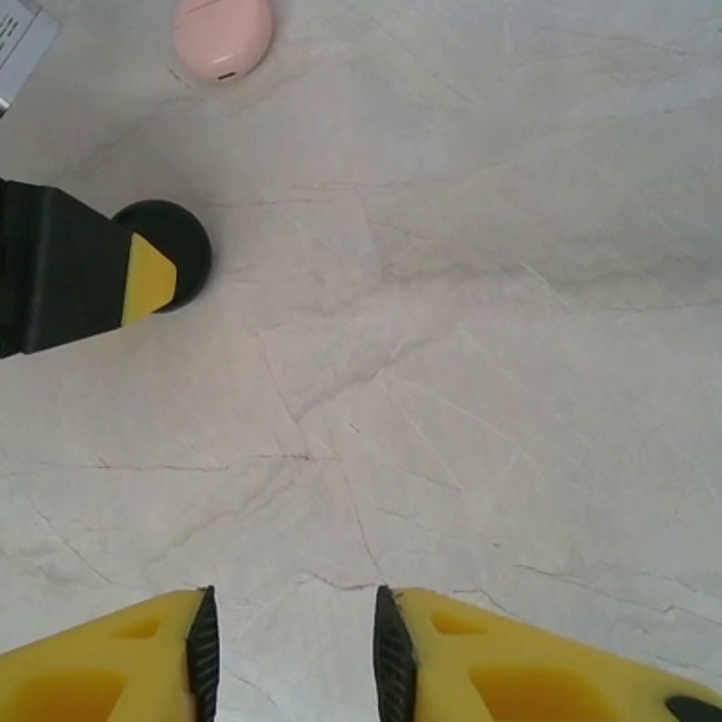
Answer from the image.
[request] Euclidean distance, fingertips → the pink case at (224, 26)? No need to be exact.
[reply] 30 cm
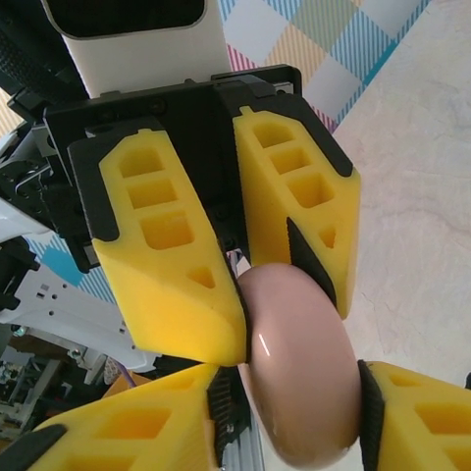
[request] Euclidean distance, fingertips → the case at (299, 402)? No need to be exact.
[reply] 2 cm
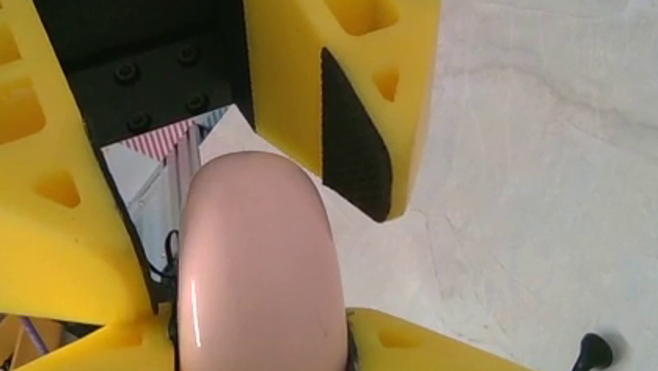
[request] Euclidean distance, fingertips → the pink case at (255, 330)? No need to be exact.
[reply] 3 cm
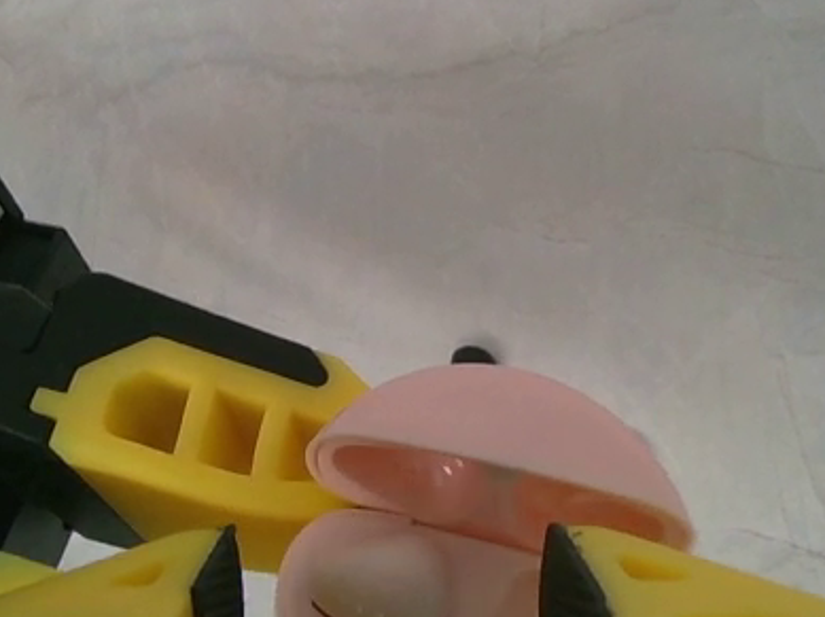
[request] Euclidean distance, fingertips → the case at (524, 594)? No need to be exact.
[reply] 2 cm
